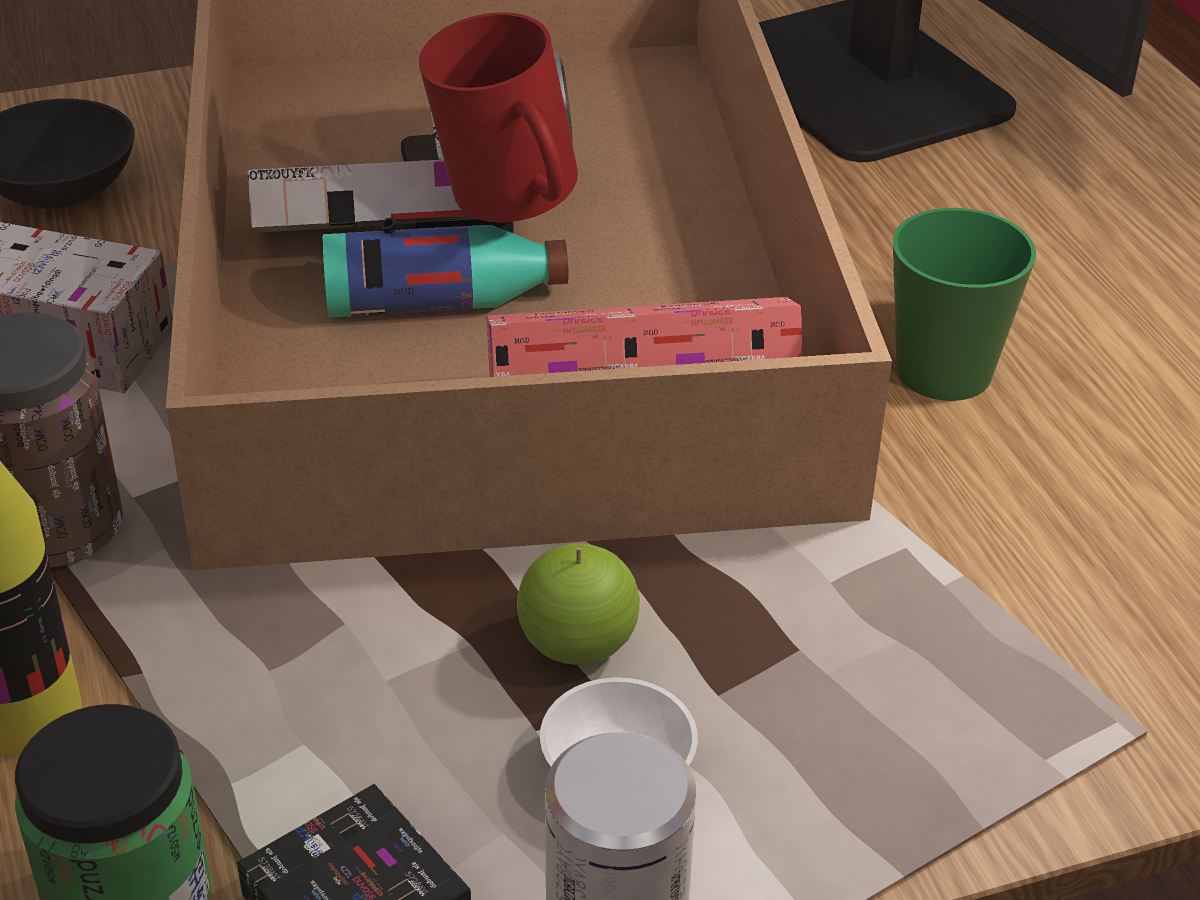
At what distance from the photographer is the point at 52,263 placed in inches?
48.61

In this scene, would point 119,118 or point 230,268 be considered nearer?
point 230,268

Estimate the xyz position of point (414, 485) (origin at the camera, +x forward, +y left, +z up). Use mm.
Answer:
(1090, 105, -20)

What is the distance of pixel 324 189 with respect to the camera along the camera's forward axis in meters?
1.289

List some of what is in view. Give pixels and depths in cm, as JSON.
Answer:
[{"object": "bottle", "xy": [435, 269], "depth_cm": 126.5}, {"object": "jar", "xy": [110, 809], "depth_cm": 84.8}]

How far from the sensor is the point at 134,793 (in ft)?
2.806

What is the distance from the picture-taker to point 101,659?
3.476 ft

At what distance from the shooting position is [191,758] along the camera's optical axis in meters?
1.002

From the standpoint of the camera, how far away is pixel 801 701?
3.407ft

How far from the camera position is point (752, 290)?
132.7 centimetres

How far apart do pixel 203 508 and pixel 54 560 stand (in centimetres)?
9.6

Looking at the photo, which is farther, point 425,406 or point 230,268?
point 230,268

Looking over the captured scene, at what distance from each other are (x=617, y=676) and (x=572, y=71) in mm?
668

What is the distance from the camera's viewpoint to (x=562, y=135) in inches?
48.41

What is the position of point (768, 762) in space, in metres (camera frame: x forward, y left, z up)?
(1.005, -0.088, -0.164)

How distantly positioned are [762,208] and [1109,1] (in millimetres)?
272

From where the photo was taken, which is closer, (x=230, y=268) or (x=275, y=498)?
(x=275, y=498)

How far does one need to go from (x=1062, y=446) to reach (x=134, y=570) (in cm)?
57.4
